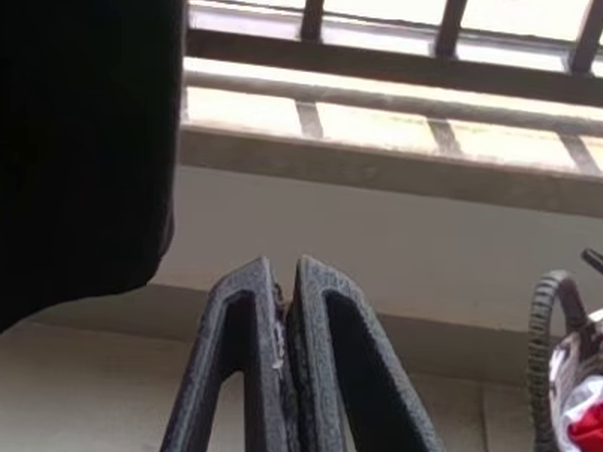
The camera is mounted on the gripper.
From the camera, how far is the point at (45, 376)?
99.5 cm
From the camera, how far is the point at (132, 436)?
95.2 cm
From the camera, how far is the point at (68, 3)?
29.8 cm
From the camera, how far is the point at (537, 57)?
96.8 cm
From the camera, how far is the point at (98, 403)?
98.0 cm
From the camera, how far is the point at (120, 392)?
99.5 cm
